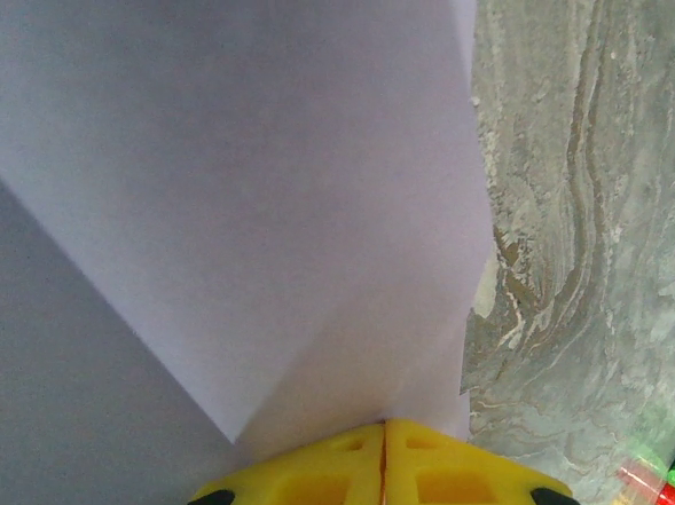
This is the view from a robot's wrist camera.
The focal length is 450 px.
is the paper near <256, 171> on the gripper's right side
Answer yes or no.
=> no
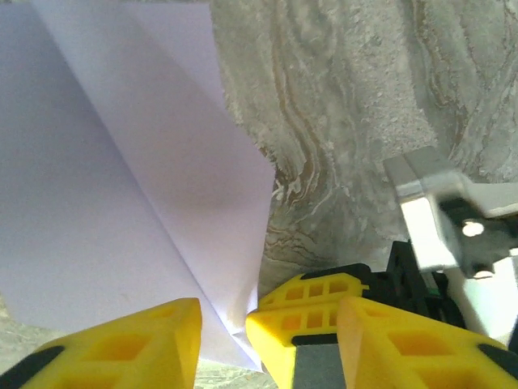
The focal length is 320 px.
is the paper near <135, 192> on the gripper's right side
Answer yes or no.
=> no
